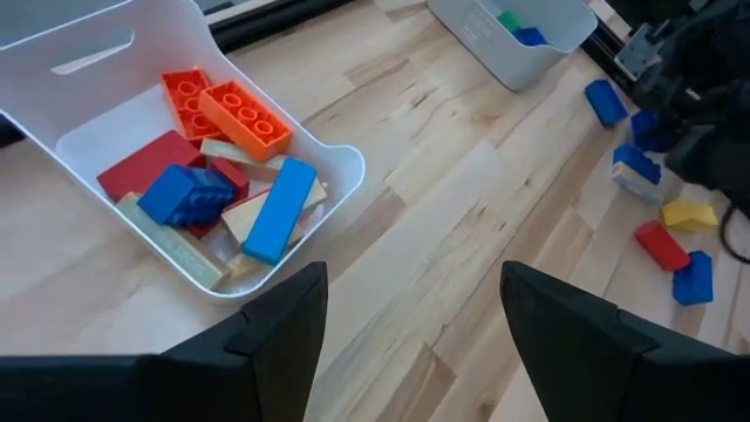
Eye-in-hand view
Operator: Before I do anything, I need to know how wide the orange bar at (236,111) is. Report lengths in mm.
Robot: 37
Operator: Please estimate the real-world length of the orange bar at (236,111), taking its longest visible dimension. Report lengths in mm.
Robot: 71
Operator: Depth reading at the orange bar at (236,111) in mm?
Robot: 290
